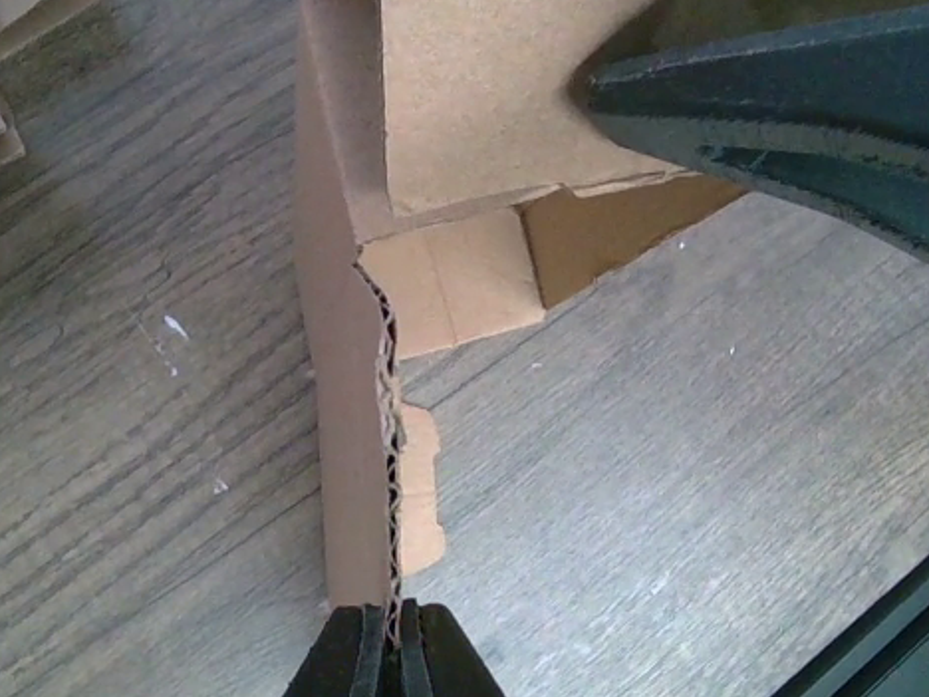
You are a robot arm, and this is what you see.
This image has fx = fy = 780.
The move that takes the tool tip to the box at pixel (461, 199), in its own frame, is 1.0 centimeters to the right, 4.6 centimeters up and 4.2 centimeters forward.
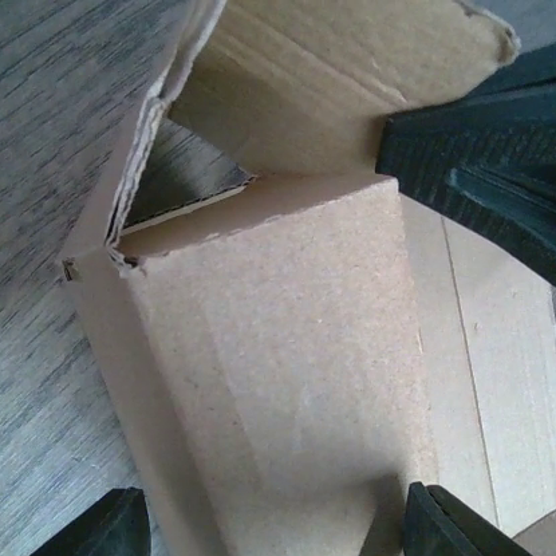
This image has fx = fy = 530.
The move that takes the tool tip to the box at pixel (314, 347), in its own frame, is 0.5 centimeters to the right, 3.6 centimeters up and 0.3 centimeters back.
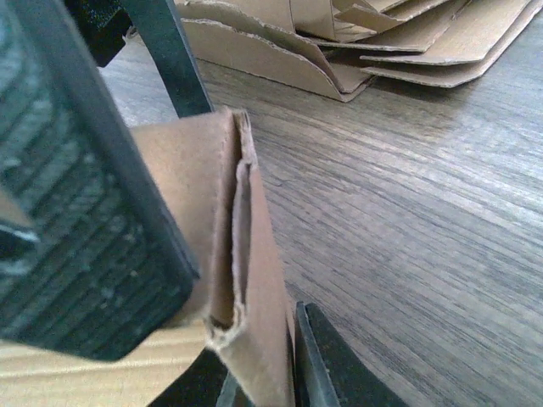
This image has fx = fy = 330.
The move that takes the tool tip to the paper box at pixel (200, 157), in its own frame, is 1.5 centimeters to the left, 5.2 centimeters up and 0.9 centimeters back.
